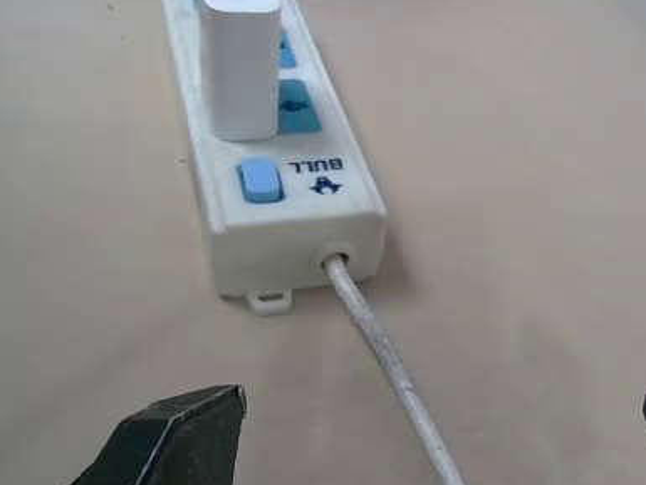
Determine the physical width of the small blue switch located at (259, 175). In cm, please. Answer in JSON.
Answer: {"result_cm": 1.3}
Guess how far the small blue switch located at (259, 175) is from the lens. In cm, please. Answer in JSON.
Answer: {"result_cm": 21.3}
